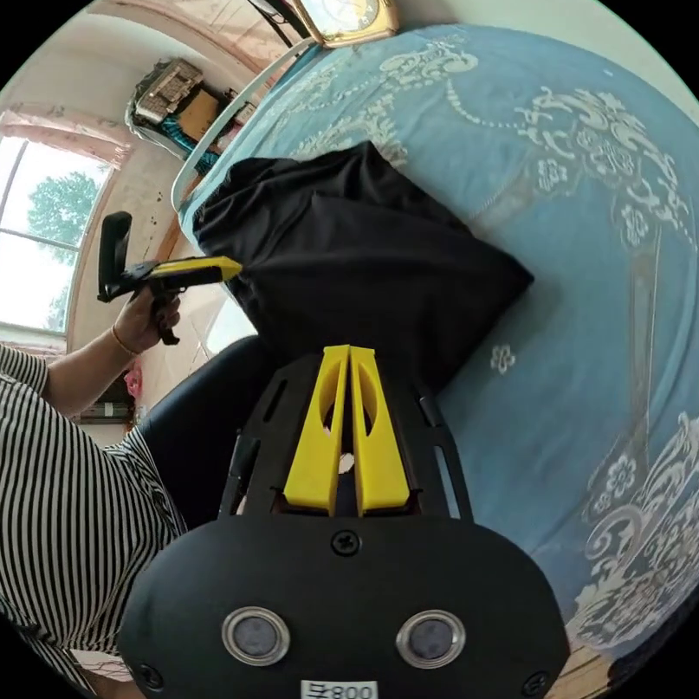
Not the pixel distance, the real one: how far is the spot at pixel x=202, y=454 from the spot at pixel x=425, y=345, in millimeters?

Approx. 307 mm.

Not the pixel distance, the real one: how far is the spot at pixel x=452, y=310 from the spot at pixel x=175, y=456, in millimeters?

Approx. 366 mm.

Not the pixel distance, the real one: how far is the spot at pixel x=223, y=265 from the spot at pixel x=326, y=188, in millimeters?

Approx. 161 mm.

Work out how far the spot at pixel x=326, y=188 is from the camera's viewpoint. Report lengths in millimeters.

Approx. 274 mm.

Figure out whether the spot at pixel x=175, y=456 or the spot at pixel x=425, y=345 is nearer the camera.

The spot at pixel x=425, y=345.

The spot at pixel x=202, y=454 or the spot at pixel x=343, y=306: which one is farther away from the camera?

The spot at pixel x=202, y=454.

